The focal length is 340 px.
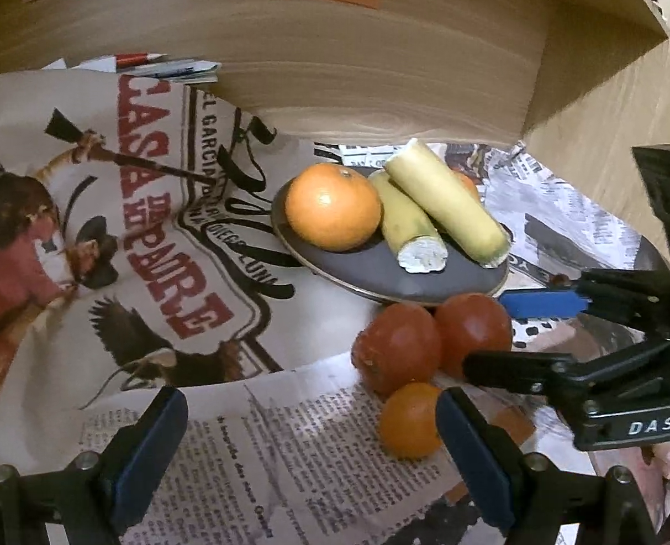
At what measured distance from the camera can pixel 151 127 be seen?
198 millimetres

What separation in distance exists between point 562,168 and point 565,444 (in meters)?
0.460

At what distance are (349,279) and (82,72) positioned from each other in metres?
0.234

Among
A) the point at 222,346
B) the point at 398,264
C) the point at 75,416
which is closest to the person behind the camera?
the point at 75,416

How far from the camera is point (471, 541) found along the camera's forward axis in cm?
10.0

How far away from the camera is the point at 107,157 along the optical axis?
191 millimetres

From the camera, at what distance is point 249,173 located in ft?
1.028

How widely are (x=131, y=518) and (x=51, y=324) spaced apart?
161 mm

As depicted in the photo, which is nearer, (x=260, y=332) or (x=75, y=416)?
(x=75, y=416)

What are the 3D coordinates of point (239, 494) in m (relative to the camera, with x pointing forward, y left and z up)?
(0.108, 0.036, -0.087)

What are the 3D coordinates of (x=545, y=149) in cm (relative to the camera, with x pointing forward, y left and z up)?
(45.9, -35.3, 20.9)

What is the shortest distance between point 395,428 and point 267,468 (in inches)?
2.21

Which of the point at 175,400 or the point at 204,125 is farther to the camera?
the point at 204,125

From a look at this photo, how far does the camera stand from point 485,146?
49.3 centimetres

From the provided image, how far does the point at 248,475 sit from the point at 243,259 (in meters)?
0.148

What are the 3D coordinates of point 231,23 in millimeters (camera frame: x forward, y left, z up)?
(266, 99, 258)

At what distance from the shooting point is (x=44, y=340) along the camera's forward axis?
140mm

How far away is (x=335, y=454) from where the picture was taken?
13.2 cm

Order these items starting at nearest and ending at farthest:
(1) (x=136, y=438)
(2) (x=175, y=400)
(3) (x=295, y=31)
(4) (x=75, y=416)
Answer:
(1) (x=136, y=438), (2) (x=175, y=400), (4) (x=75, y=416), (3) (x=295, y=31)

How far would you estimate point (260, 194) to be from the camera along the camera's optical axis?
324mm

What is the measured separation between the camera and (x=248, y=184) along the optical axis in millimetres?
316

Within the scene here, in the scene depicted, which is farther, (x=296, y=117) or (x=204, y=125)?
(x=296, y=117)

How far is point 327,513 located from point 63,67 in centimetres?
30.5
